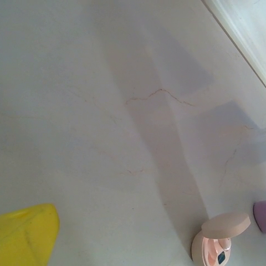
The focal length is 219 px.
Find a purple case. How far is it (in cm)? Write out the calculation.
Location: (264, 216)
Edges: (264, 200), (264, 233)
Size in pixels = 233 - 200 = 33 px
True size ≈ 5.3 cm
Depth = focal length × true size / size in pixels = 219 × 5.3 / 33 = 35.2 cm
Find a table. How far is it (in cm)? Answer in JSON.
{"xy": [96, 111], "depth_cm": 18.1}
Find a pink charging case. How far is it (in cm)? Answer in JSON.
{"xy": [220, 244], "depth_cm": 22.9}
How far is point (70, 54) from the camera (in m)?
0.177
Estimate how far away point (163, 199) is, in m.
0.211
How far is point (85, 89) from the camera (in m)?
0.178
